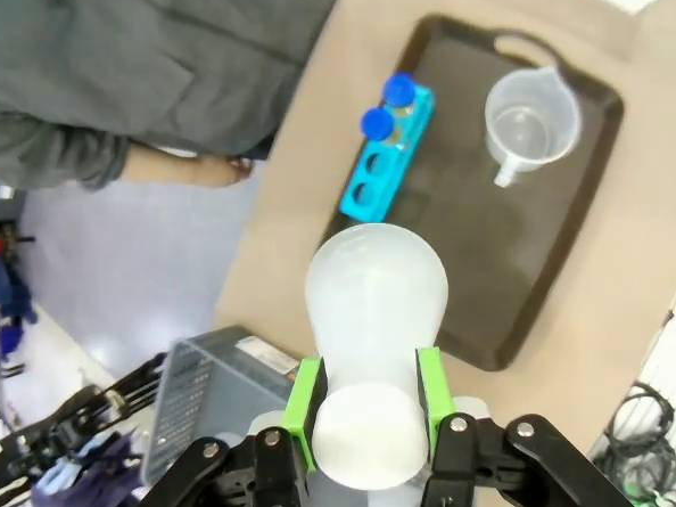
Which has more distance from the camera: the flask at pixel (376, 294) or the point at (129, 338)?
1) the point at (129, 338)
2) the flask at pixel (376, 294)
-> 1
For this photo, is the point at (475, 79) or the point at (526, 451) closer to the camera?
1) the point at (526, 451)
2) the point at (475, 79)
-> 1
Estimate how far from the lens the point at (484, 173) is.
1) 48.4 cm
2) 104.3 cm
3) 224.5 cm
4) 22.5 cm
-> 1
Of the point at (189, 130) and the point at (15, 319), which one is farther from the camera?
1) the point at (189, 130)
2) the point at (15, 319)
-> 2
